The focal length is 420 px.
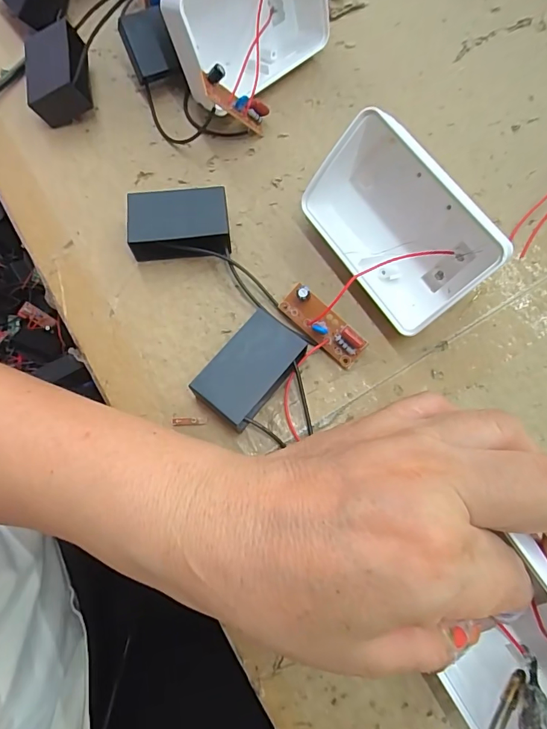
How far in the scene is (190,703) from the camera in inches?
12.54

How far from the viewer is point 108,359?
201 millimetres

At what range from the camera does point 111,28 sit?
25.7 centimetres

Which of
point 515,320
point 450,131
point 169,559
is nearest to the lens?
point 169,559

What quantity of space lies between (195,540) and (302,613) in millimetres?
38

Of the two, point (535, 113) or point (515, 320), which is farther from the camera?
point (535, 113)

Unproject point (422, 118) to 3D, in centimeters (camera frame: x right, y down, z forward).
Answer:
(8.7, -14.4, 24.4)

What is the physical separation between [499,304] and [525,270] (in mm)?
26

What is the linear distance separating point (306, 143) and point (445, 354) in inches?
5.61

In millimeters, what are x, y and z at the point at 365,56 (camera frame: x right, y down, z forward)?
(58, -192, 260)

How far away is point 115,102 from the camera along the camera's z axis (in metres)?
0.24

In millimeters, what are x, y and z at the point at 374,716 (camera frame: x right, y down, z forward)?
(39, 136, 162)

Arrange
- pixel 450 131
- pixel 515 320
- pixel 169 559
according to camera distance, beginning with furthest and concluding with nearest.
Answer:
1. pixel 450 131
2. pixel 515 320
3. pixel 169 559

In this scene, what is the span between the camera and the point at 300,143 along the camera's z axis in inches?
9.37

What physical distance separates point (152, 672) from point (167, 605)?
4.5cm

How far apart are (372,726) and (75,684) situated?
0.22 m

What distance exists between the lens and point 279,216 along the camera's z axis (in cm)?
22.5

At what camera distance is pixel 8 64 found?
0.24 meters

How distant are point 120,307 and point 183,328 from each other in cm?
3.3

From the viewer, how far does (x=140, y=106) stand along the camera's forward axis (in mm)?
243

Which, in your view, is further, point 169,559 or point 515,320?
point 515,320

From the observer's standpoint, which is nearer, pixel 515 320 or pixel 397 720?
pixel 397 720

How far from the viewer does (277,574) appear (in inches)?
4.61
